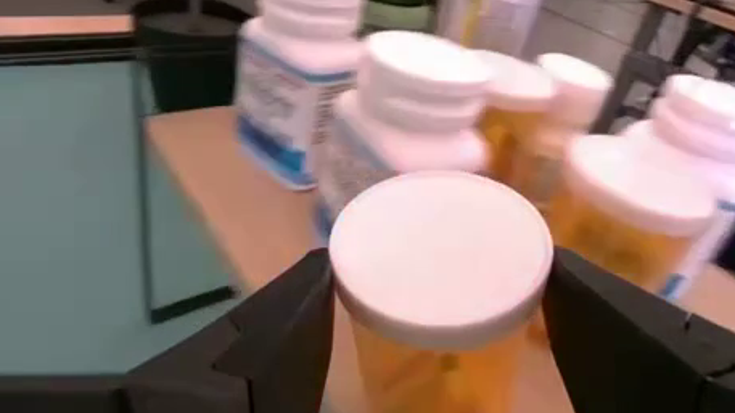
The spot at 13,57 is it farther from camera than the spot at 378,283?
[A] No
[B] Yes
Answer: [B]
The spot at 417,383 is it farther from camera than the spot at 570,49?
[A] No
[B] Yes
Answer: [A]
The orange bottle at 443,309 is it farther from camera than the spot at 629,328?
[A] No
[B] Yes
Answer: [B]
